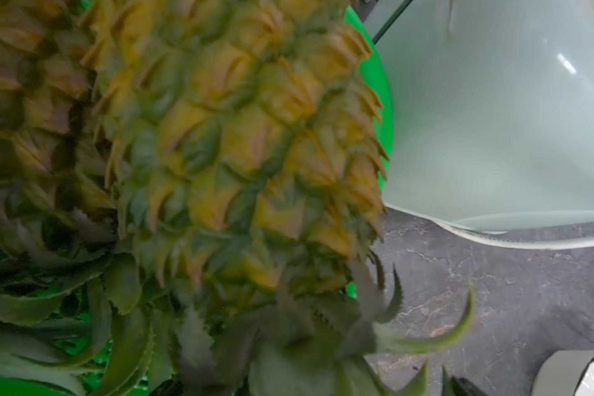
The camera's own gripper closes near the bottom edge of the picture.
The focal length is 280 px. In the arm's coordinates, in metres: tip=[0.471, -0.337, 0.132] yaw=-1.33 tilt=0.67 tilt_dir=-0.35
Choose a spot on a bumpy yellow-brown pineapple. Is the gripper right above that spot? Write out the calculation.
Bumpy yellow-brown pineapple: at (238, 108)
Where the gripper would land: (246, 317)
Error right in the picture ≈ -0.030 m
Error up in the picture ≈ 0.073 m
Picture right, in the arm's axes = (cos(yaw), sin(yaw)) = (cos(-1.33), sin(-1.33)) = (0.238, -0.971)
Picture up, in the arm's axes = (-sin(yaw), cos(yaw)) = (0.971, 0.238)
Move = error right × picture right + error up × picture up = -0.030 × (0.238, -0.971) + 0.073 × (0.971, 0.238) = (0.064, 0.047) m
Target = tip + move = (0.471, -0.337) + (0.064, 0.047) = (0.535, -0.290) m
Length of the move = √(0.064² + 0.047²) = 0.079 m
Lined up (within 0.02 m)? 0.079 ≥ 0.02, so no
